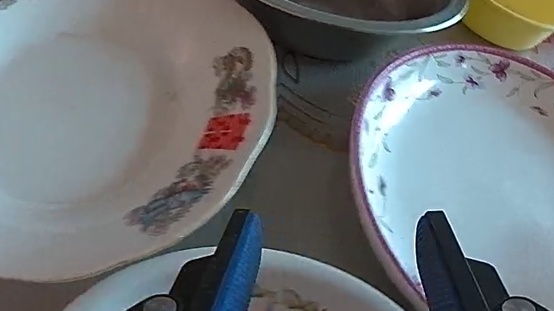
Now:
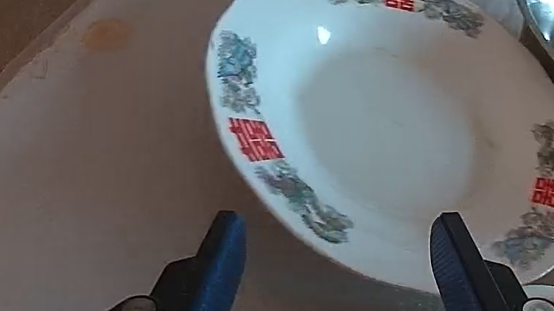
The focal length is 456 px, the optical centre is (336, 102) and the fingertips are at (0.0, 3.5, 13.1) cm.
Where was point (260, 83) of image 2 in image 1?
out of view
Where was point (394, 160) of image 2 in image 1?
[60, 146]
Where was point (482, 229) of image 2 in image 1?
[131, 196]
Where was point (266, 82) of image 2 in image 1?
out of view
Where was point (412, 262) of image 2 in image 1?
[40, 249]
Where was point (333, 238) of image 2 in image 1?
out of view
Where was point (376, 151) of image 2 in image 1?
[41, 142]
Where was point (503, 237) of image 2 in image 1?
[146, 201]
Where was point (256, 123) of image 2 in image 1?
out of view
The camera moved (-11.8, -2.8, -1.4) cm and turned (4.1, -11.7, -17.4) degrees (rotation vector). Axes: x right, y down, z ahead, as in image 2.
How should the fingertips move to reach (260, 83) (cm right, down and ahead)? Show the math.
Match in image 1: out of view, so can't triangulate
Depth ≈ 19.5 cm
Right of the camera = (x - centre x) · depth / focal length = (260 - 336) · 19.5 / 456 = -3.2 cm
Down from the camera = (y - centre y) · depth / focal length = (83 - 102) · 19.5 / 456 = -0.8 cm
Offset = (right, down, depth) - fingertips = (-3.2, -0.8, 19.5) - (0.0, 3.5, 13.1) = (-3.2, -4.3, 6.4) cm
If I closed now, would that point be between the fingertips? no
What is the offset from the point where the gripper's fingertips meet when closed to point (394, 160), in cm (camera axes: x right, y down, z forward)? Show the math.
Match in image 1: (60, 146)
Lens distortion: too large to triangulate
Depth ≈ 21.7 cm
Right of the camera = (x - centre x) · depth / focal length = (394 - 336) · 21.7 / 456 = 2.8 cm
Down from the camera = (y - centre y) · depth / focal length = (160 - 102) · 21.7 / 456 = 2.8 cm
Offset = (right, down, depth) - fingertips = (2.8, 2.8, 21.7) - (0.0, 3.5, 13.1) = (2.8, -0.7, 8.6) cm
If I closed now, would that point be between the fingertips? no
